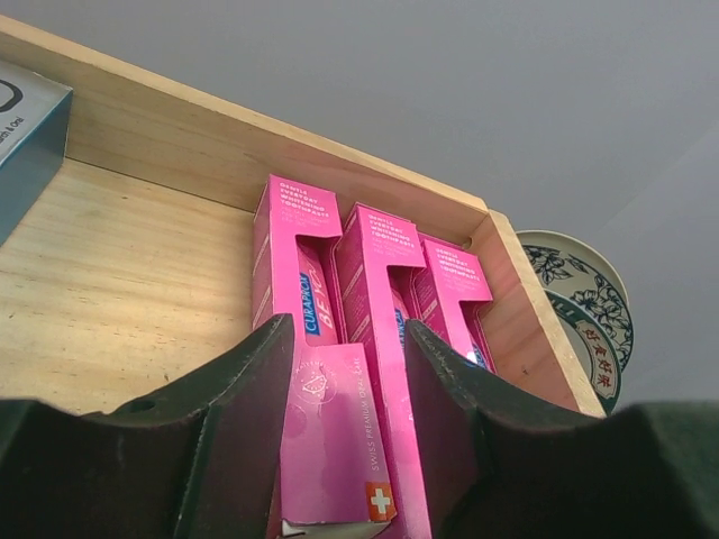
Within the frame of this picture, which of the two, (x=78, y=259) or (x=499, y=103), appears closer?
(x=78, y=259)

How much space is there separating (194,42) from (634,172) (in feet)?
2.159

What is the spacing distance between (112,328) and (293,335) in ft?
0.230

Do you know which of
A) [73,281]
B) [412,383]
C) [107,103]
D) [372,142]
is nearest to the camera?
[412,383]

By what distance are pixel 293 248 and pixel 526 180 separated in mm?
549

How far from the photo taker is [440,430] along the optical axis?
0.295ft

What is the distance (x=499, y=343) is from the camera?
21.9 cm

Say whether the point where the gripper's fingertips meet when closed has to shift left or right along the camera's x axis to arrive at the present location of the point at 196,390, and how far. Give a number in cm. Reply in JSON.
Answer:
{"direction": "left", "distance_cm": 2.8}

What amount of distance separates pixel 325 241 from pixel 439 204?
3.10 inches

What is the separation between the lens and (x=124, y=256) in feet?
0.611

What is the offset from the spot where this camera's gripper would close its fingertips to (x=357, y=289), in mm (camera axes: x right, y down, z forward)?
(5, -11, 49)

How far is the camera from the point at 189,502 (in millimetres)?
65

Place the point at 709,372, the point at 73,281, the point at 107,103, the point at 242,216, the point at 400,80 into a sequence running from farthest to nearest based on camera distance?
the point at 709,372
the point at 400,80
the point at 242,216
the point at 107,103
the point at 73,281

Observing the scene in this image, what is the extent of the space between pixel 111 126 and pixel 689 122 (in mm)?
759

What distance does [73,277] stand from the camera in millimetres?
170

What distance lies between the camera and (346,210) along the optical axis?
244 millimetres

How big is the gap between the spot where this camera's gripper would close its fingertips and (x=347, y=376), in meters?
0.018

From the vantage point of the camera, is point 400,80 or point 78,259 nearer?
point 78,259

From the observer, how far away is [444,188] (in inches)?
9.90

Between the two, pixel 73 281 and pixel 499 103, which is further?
pixel 499 103

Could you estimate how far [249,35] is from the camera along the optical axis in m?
0.455

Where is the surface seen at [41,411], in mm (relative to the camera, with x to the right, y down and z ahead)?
(-27, 12, 38)

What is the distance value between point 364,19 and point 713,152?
554 millimetres

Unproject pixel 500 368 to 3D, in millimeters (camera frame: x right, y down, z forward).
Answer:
(73, 46, 213)

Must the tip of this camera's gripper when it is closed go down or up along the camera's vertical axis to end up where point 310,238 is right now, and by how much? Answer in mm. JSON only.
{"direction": "up", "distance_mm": 34}

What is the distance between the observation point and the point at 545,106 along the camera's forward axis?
569 millimetres

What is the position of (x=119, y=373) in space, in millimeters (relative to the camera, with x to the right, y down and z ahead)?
(-81, 35, 154)
